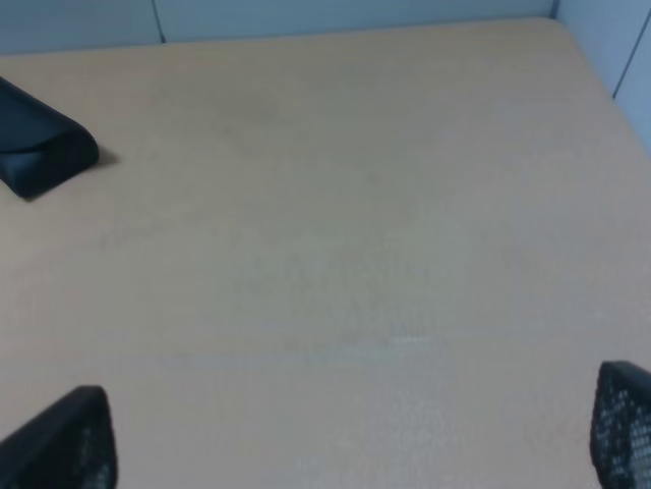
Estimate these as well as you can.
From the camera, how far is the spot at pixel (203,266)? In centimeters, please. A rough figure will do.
Maybe 46 cm.
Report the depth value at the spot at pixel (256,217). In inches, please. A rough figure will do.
The spot at pixel (256,217) sits about 19 in away.
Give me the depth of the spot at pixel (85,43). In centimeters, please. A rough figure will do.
Somewhere near 66 cm.
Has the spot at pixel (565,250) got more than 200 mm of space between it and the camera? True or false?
True.
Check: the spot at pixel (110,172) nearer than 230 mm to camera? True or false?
False.
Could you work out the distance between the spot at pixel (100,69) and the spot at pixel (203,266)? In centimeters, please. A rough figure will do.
Close to 30 cm.
